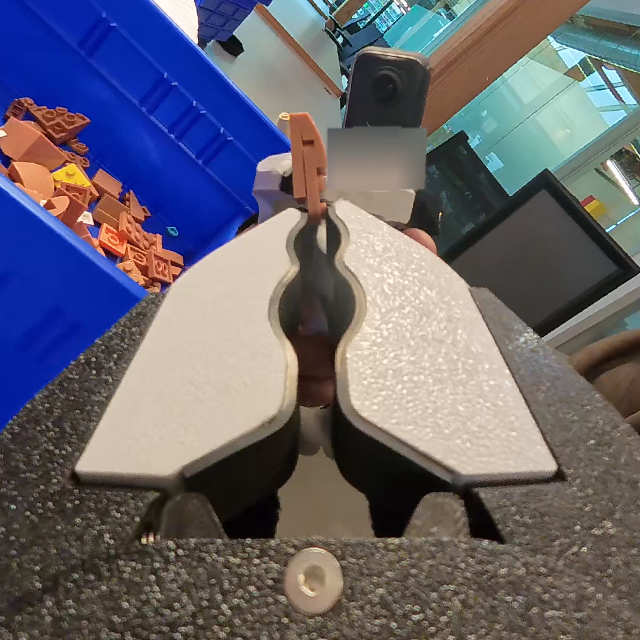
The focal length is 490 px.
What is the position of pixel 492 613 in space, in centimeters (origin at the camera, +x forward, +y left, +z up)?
(5.2, -1.7, -2.7)

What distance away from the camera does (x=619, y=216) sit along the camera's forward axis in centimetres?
419.5

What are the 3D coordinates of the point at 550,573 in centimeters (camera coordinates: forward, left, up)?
(5.5, -2.4, -2.5)

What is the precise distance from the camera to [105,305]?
13.2 cm

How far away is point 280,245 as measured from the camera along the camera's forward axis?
0.107m

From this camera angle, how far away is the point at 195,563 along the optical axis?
55 millimetres

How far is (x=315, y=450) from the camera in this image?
1.076 feet

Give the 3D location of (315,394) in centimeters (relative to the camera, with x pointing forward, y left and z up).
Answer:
(25.4, 0.3, -3.4)

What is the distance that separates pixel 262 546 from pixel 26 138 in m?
0.268

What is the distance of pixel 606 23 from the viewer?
4248mm

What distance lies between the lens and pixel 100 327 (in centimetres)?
13.8

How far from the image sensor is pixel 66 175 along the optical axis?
26.3cm

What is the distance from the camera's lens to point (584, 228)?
86.9 cm
